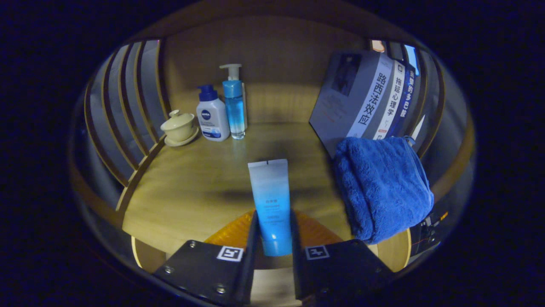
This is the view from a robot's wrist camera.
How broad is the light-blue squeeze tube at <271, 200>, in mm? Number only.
33
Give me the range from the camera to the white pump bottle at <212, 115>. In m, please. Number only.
0.243
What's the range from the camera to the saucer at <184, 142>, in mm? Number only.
258
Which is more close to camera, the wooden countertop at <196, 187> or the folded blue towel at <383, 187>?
folded blue towel
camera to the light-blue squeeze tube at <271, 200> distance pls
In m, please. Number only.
0.122
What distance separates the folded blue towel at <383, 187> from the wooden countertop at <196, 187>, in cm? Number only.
26.3
